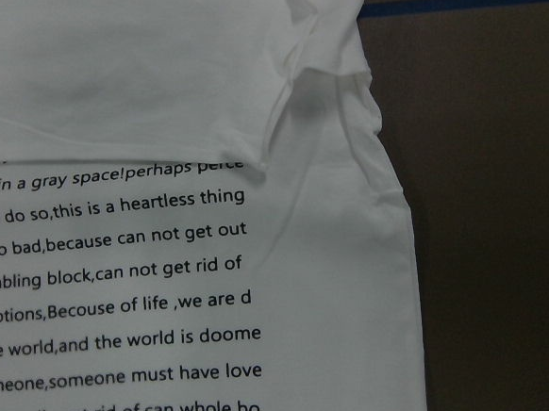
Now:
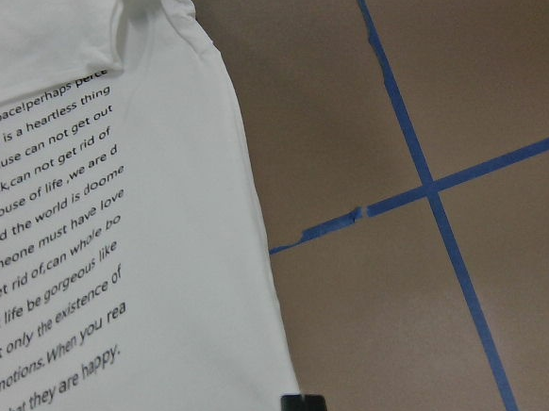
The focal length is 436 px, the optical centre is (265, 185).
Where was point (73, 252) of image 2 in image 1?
out of view
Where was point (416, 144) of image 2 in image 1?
out of view
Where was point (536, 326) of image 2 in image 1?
out of view
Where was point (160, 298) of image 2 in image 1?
out of view
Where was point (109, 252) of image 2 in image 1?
out of view
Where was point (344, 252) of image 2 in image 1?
out of view
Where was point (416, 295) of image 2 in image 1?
out of view
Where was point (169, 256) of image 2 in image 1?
out of view
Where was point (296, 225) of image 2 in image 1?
out of view
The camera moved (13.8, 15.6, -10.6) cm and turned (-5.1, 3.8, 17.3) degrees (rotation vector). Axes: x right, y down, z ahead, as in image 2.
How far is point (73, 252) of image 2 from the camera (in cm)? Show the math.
Same point in image 1: out of view, so can't triangulate
Estimated depth ≈ 36.1 cm
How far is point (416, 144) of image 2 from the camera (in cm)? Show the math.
Same point in image 1: out of view, so can't triangulate
Estimated depth ≈ 37.8 cm
